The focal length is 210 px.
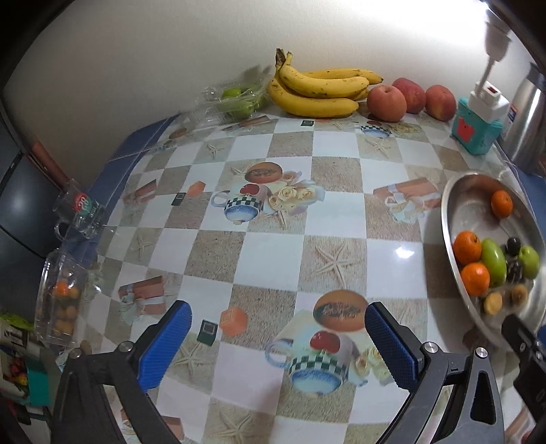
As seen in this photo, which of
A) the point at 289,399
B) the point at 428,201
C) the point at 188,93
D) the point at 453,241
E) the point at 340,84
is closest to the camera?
the point at 289,399

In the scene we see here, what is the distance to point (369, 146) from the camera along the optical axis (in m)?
0.264

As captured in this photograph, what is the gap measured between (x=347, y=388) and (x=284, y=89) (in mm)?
443

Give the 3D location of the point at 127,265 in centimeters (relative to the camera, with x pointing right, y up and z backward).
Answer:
(-22.5, -3.8, -25.6)

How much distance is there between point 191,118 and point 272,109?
7.21 inches

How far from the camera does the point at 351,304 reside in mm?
178

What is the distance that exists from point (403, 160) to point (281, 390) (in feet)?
1.042

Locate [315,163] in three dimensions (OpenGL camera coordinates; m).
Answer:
(0.052, 0.104, -0.267)

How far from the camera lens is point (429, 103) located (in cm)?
26.5

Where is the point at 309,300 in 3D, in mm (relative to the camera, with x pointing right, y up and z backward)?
(30, -56, -189)

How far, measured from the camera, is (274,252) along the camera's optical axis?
0.219m

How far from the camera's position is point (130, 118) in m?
0.490

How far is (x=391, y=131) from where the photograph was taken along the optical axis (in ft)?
0.897

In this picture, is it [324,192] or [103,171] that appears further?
[103,171]

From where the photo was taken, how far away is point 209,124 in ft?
1.289

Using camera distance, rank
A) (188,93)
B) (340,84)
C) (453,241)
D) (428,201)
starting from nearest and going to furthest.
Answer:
(453,241) → (428,201) → (340,84) → (188,93)

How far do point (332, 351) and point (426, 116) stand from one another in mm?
453

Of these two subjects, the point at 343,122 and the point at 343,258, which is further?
the point at 343,122

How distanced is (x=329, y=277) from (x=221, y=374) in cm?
14.2

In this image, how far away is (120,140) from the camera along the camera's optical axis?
56.8cm

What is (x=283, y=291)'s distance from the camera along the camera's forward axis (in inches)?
7.80

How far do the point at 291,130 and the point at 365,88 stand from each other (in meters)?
0.162

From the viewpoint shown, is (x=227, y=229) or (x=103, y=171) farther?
(x=103, y=171)
